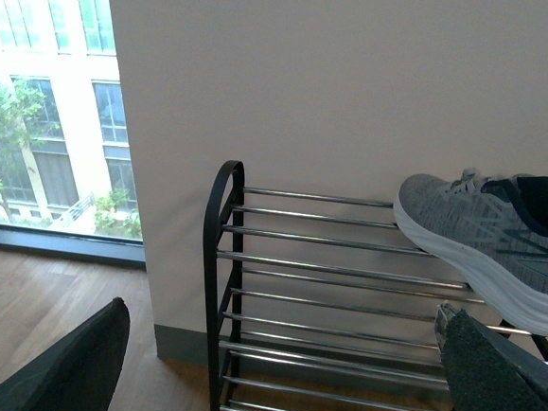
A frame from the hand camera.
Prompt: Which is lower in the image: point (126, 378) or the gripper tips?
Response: In the image, point (126, 378) appears lower than the gripper tips.

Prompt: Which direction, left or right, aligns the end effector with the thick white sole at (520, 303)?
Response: That's right.

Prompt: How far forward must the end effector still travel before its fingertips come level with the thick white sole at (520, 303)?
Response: Roughly 0.182 m ahead of the tips.

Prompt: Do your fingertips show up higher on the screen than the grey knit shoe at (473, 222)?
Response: No.

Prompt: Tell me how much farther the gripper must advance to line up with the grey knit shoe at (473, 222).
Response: The grey knit shoe at (473, 222): 0.255 m.

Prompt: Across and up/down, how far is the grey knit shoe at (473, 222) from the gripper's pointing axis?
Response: Aligning the claw with the grey knit shoe at (473, 222) in the gripper's frame takes 0.223 m right and 0.111 m down.

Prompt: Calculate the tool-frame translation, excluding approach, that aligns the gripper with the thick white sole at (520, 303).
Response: Move the gripper 0.240 m right and 0.155 m down.

